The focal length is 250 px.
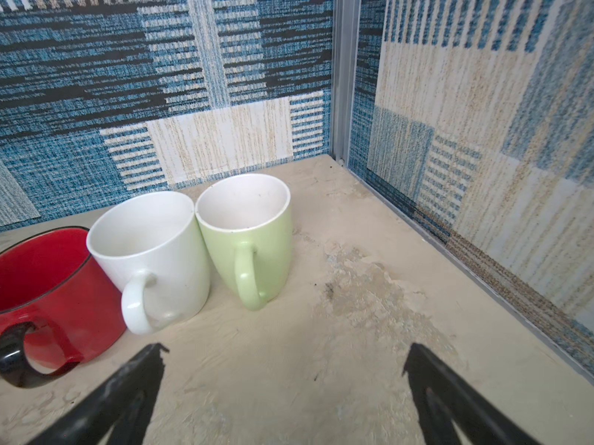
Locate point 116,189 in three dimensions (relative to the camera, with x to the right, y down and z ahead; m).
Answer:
(-0.325, -0.056, 0.434)

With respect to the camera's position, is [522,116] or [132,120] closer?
[522,116]

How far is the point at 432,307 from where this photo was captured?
0.811 ft

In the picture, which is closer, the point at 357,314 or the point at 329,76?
the point at 357,314

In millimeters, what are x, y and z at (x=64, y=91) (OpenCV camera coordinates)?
(-338, -179, 344)

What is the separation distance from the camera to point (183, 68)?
384mm

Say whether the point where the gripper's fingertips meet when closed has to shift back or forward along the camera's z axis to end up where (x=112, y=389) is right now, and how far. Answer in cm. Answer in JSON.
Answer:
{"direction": "back", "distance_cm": 2.6}

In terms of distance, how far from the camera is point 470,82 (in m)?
0.278

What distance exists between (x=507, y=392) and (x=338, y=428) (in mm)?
129

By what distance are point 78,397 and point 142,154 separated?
346mm

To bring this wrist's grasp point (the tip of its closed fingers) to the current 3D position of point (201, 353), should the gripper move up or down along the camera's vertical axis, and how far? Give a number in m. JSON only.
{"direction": "down", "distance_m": 0.059}

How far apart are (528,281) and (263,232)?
28.8 cm

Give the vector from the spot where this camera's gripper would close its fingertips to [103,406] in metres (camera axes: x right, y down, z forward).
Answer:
(-0.045, -0.004, -0.031)

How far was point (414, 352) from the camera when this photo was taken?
0.094 m

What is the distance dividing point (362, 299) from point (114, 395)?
8.78 inches

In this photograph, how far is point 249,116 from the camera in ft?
1.501

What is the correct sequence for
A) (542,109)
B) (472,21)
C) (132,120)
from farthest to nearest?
(132,120) > (472,21) > (542,109)

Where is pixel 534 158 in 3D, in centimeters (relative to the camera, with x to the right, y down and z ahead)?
(22.1, -5.6, 24.4)

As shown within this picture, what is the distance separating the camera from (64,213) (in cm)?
41.8

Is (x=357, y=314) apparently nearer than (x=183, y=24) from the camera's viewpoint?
Yes

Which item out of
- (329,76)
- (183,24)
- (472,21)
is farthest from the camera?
(329,76)

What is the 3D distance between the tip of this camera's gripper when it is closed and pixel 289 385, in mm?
127

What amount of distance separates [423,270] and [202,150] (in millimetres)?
400

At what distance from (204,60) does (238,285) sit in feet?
1.231

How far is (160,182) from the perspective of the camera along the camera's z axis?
45.8 cm

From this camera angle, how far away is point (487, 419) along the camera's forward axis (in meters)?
0.064

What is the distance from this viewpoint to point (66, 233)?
0.221 m
